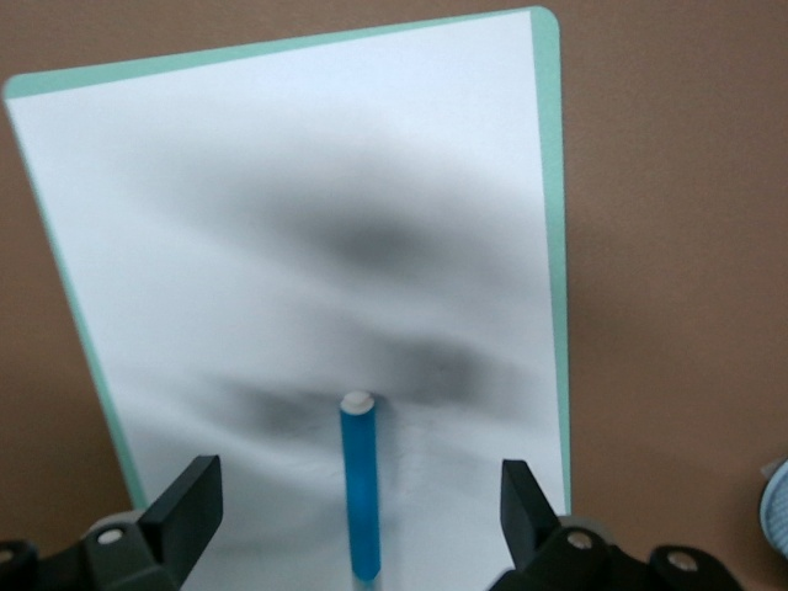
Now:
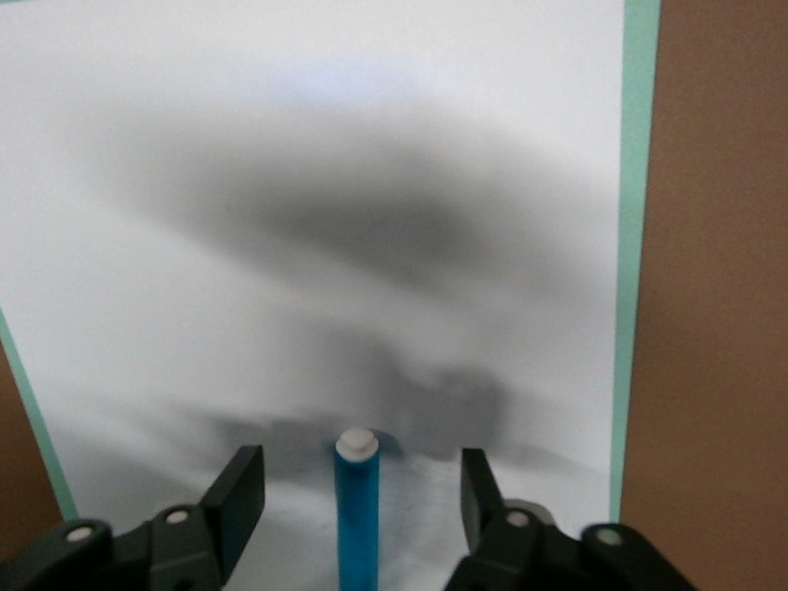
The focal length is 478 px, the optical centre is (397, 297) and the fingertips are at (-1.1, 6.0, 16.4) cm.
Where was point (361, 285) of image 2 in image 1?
[353, 276]
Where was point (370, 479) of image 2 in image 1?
[369, 433]
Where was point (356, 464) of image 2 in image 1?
[357, 417]
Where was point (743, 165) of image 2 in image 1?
[636, 175]
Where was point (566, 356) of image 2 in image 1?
[515, 327]
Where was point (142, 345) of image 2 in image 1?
[186, 330]
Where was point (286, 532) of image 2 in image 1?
[302, 480]
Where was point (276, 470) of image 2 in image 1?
[292, 429]
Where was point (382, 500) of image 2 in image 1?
[379, 449]
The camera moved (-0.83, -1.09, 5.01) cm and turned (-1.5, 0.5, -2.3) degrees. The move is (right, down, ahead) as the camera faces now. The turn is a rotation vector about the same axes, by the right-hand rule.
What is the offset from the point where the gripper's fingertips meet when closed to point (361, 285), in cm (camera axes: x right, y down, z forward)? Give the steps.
Same point in image 1: (353, 276)
Lens distortion: small
Corrected for the turn = (353, 276) rotated by (1.5, -0.5, 2.3) degrees = (350, 262)
Disparity in y = 262 - 285 = -23 px
Pixels from centre = 262 - 297 = -35 px
Depth = (focal length * move down - pixels from centre * move ahead) / disparity = (478 * (-1.09) - (-35) * 5.01) / (-23) = (-521.02 - (-175.35)) / (-23) = -345.67 / (-23) = 15.0 cm
Right of the camera = (x - centre x) * depth / focal length = (361 - 397) * 15.0 / 478 = -1.1 cm
Down from the camera = (y - centre y) * depth / focal length = (285 - 297) * 15.0 / 478 = -0.4 cm
Offset = (right, down, depth) - fingertips = (-1.1, -0.4, 15.0) - (-1.1, 6.0, 16.4) = (0.0, -6.4, -1.4) cm
Would the fingertips close on that exact spot? no
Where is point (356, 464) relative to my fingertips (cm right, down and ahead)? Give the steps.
Same point in image 1: (357, 417)
Lens distortion: small
Corrected for the turn = (357, 417) rotated by (1.5, -0.5, 2.3) degrees = (349, 402)
Disparity in y = 402 - 464 = -62 px
Pixels from centre = 402 - 297 = 105 px
Depth = (focal length * move down - pixels from centre * move ahead) / disparity = (478 * (-1.09) - 105 * 5.01) / (-62) = (-521.02 - 526.05) / (-62) = -1047.07 / (-62) = 16.9 cm
Right of the camera = (x - centre x) * depth / focal length = (356 - 397) * 16.9 / 478 = -1.4 cm
Down from the camera = (y - centre y) * depth / focal length = (464 - 297) * 16.9 / 478 = 5.9 cm
Offset = (right, down, depth) - fingertips = (-1.4, 5.9, 16.9) - (-1.1, 6.0, 16.4) = (-0.3, -0.1, 0.5) cm
Would the fingertips close on that exact spot? maybe
